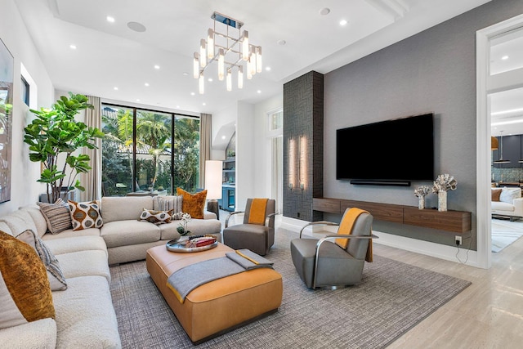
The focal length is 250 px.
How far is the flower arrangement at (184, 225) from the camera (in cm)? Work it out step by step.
Edges: (184, 212), (183, 236)
Real size ~ 27.4 cm
Size in pixels = sqrt((184 - 183)**2 + (236 - 212)**2) = 24 px
Distance from the camera = focal length * real size / size in pixels = 250 * 27.4 / 24 = 285.4 cm
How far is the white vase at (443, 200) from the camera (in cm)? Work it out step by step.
Edges: (442, 190), (442, 211)
Real size ~ 29.4 cm
Size in pixels = 211 - 190 = 21 px
Distance from the camera = focal length * real size / size in pixels = 250 * 29.4 / 21 = 350.0 cm
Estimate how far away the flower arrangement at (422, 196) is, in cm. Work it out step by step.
Edges: (427, 185), (419, 209)
Real size ~ 36.1 cm
Size in pixels = sqrt((427 - 419)**2 + (209 - 185)**2) = 25 px
Distance from the camera = focal length * real size / size in pixels = 250 * 36.1 / 25 = 361.0 cm
